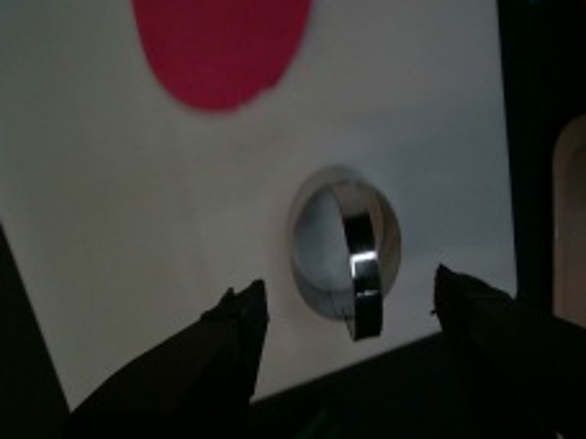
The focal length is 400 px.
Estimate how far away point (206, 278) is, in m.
0.230
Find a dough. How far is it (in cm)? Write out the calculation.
Pixel: (222, 11)
Opposite edges: (134, 15), (307, 15)
Size in pixels = 307 - 134 = 173 px
Physical size: about 8.5 cm
Distance = focal length * physical size / size in pixels = 400 * 8.5 / 173 = 19.7 cm
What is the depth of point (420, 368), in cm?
26.8
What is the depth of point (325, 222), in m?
0.235
